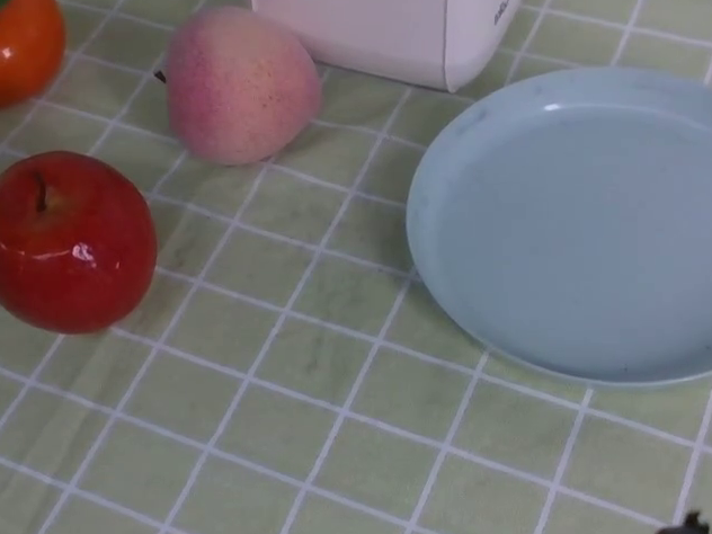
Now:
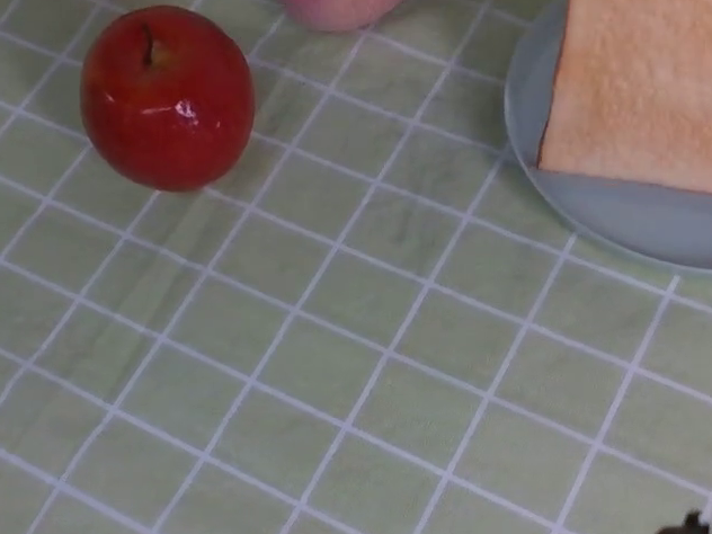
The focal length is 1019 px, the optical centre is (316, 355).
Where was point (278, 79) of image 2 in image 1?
[183, 214]
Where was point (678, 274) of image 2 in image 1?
[591, 387]
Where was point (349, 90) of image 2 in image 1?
[254, 221]
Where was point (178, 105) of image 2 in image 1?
[74, 249]
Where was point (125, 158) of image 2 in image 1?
[23, 305]
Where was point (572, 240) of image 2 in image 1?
[484, 359]
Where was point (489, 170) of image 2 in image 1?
[397, 293]
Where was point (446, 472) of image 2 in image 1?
out of view
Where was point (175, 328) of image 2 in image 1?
[83, 476]
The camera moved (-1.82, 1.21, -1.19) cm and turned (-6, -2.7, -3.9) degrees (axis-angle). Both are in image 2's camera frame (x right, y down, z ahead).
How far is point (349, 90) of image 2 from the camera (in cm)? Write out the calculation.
Match in image 1: (254, 221)
Lens distortion: small
With the camera's turn undone = (254, 221) rotated by (6, 2.7, 3.9) degrees = (314, 109)
Shift in x = 314 - 349 = -35 px
Pixels from centre = 314 - 316 = -2 px
Depth = (focal length * move right - pixels from centre * move ahead) / shift = (1019 * (-1.82) - (-2) * (-1.19)) / (-35) = (-1854.58 - 2.38) / (-35) = -1856.96 / (-35) = 53.1 cm
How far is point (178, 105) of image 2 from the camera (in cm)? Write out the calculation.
Match in image 1: (74, 249)
Lens distortion: small
With the camera's turn undone = (74, 249) rotated by (6, 2.7, 3.9) degrees = (132, 126)
Shift in x = 132 - 178 = -46 px
Pixels from centre = 132 - 316 = -184 px
Depth = (focal length * move right - pixels from centre * move ahead) / shift = (1019 * (-1.82) - (-184) * (-1.19)) / (-46) = (-1854.58 - 218.96) / (-46) = -2073.54 / (-46) = 45.1 cm
